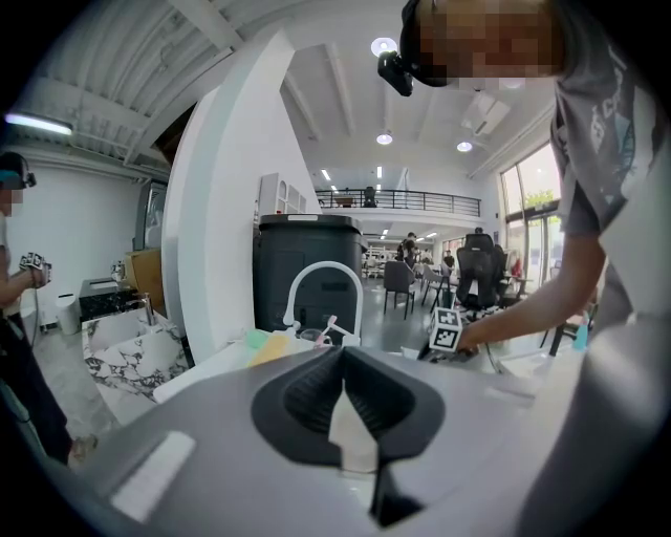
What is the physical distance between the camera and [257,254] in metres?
0.795

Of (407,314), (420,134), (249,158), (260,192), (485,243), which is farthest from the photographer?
(420,134)

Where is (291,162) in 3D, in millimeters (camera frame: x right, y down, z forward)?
(-844, -1915, 2480)

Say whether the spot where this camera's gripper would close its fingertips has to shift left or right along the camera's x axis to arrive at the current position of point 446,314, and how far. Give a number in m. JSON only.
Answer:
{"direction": "right", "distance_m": 0.263}

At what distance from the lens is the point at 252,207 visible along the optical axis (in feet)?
2.083

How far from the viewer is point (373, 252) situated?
20.783 feet

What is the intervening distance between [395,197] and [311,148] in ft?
13.162

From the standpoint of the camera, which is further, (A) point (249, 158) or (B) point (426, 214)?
(B) point (426, 214)

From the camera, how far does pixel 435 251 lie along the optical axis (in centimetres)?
665.8

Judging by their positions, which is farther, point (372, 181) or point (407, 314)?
point (372, 181)

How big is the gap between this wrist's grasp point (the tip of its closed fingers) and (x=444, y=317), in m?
0.343

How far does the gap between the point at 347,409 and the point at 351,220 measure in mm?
717

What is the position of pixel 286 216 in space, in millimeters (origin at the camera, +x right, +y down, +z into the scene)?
(-227, -225, 654)

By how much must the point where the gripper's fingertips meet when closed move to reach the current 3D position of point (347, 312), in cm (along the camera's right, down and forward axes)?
(3.5, 16.3, 65.1)

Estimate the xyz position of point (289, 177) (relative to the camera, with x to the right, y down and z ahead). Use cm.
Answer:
(-83.0, -153.6, 241.1)

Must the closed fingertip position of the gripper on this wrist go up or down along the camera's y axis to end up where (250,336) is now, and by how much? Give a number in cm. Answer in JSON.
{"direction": "down", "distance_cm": 21.2}

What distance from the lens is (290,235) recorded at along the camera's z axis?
0.715 m

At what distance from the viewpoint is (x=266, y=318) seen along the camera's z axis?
2.501 ft

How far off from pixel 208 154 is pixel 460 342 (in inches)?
39.56

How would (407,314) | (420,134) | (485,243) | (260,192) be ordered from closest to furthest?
(485,243)
(260,192)
(407,314)
(420,134)

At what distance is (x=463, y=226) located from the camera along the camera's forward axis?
529.4 cm

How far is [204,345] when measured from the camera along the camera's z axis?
48.1 centimetres

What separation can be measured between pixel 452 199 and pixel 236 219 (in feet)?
23.957

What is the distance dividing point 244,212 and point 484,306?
236.2cm

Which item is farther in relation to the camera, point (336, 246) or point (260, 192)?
point (260, 192)

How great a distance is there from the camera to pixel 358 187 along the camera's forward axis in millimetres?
6540

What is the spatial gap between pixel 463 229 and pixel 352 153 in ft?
18.032
